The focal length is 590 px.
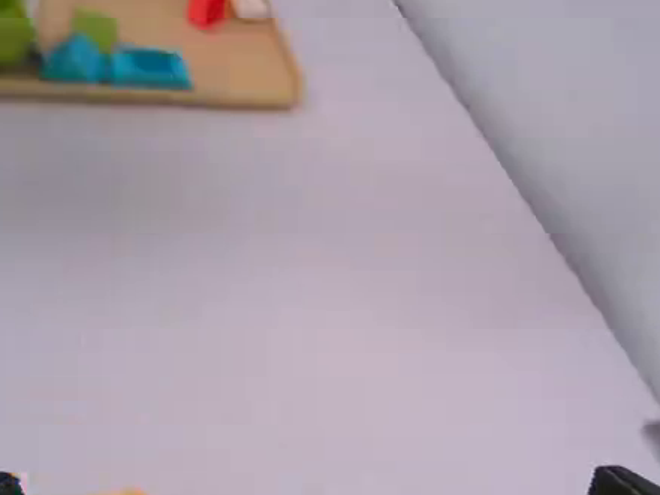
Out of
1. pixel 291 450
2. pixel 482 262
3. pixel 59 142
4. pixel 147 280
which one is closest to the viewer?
pixel 291 450

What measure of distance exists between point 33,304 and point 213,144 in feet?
0.620

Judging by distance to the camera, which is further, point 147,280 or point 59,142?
point 59,142

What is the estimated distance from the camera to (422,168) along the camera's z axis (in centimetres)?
51.6

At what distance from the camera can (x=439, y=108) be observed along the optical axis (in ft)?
1.931

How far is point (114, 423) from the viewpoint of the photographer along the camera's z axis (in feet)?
0.949

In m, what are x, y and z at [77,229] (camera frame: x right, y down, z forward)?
(-0.158, -0.011, 0.361)

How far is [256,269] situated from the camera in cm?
38.4

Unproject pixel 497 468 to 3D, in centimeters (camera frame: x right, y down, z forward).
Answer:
(9.9, 13.1, 34.3)

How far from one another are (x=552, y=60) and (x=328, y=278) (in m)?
0.305

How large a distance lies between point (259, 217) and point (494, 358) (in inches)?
7.42

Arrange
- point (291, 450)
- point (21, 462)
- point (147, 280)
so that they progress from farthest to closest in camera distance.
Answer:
point (147, 280) > point (291, 450) > point (21, 462)

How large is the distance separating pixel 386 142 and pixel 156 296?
0.861 ft

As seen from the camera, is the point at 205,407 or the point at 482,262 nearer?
the point at 205,407

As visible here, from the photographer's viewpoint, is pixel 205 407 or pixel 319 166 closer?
pixel 205 407

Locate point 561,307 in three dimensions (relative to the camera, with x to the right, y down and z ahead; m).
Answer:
(0.178, 0.046, 0.455)

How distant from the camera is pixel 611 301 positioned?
18.98 inches

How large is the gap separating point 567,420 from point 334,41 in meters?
0.424

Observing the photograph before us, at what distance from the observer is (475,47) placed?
24.69 inches

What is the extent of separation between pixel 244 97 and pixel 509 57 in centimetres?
26.8

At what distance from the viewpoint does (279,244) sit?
405 mm

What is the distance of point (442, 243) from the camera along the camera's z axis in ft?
1.509

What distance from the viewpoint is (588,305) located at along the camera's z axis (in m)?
0.467
